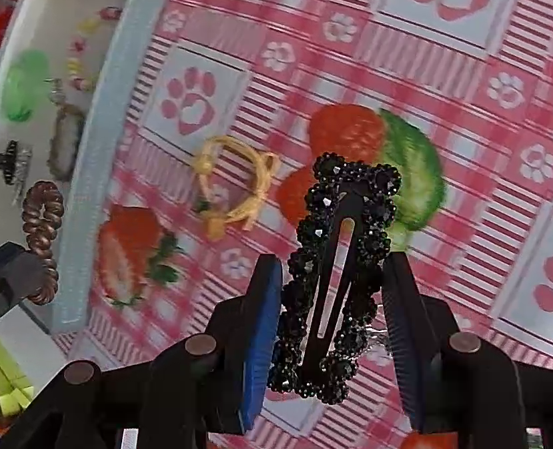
**Check which of the point at x=137, y=303 and the point at x=339, y=141 is farther from the camera. Answer in a sentence.**
The point at x=137, y=303 is deeper.

**Check which of the point at x=191, y=220 and the point at x=489, y=145 is farther from the camera. Answer in a sentence.**
The point at x=191, y=220 is deeper.

**Depth estimate for the point at x=177, y=324, please. Answer in a sentence.**
That's 10.7 inches.

**How far does the point at x=179, y=85 lie from the point of view of this shot? Answer in a sentence.**
It's 10.4 inches away.

**Does the point at x=231, y=4 fall at a range of less than 20 inches from the camera? Yes or no?**
yes

